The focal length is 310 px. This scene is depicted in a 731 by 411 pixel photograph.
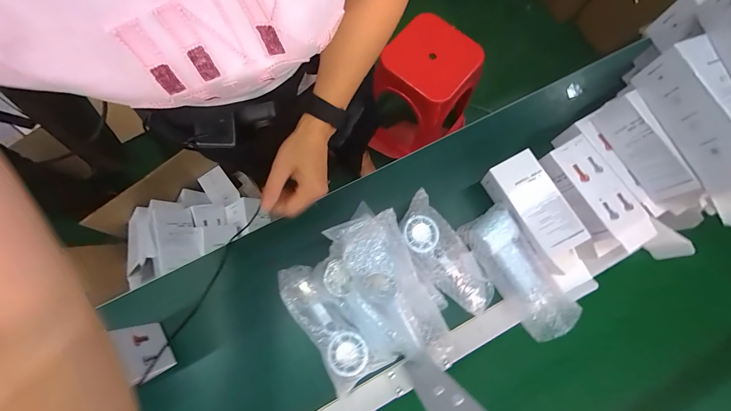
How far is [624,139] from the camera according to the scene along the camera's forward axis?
0.491 meters

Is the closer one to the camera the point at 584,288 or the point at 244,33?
the point at 244,33

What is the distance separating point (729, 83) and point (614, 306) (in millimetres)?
902

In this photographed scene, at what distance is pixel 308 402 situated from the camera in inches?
20.60

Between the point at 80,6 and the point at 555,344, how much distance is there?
1.441 m

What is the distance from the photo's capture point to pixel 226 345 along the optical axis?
0.523 m

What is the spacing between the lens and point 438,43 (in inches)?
39.53

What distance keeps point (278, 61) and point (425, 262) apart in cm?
34.9

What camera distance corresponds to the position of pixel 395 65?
3.320 ft

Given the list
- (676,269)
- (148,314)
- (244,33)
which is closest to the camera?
(244,33)

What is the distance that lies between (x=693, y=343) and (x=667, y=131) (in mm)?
786

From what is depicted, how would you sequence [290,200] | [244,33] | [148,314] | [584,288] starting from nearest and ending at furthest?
[244,33], [290,200], [148,314], [584,288]

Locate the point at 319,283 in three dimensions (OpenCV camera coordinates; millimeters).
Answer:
(-67, 114, 459)

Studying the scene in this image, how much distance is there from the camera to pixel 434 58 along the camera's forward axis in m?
0.999

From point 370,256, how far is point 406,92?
75.8 centimetres

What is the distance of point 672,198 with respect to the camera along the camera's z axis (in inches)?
18.57

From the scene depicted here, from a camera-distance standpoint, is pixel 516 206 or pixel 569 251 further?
pixel 569 251

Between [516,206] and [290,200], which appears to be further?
[516,206]

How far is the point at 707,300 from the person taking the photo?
33.42 inches

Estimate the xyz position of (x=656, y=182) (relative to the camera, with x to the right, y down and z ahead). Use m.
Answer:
(0.443, -0.035, 0.479)

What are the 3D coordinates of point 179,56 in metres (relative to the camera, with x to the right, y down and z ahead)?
(-0.120, -0.096, 0.203)

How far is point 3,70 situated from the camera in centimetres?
16.6

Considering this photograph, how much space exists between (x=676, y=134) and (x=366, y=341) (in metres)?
0.513
